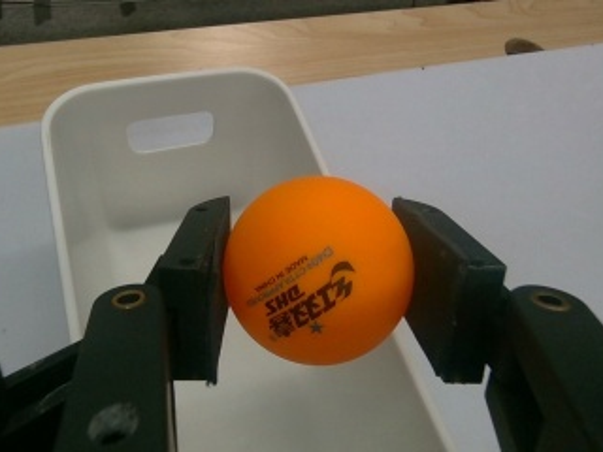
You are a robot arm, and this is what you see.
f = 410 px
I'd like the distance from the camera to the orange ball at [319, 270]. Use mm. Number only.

79

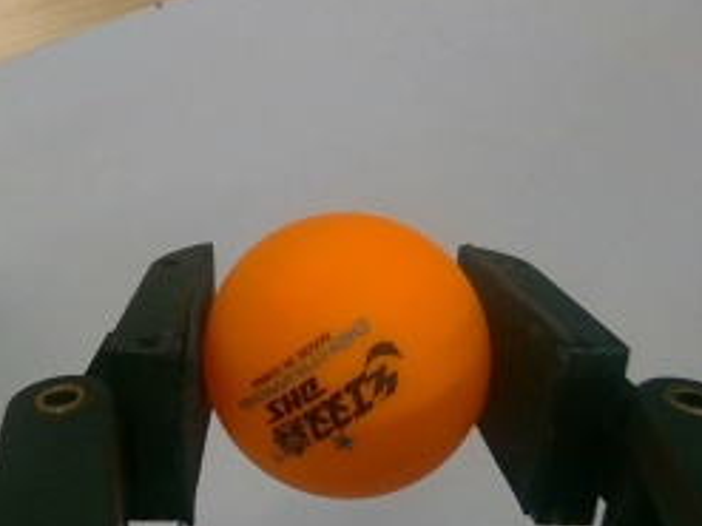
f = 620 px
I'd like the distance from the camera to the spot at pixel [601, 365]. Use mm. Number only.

76

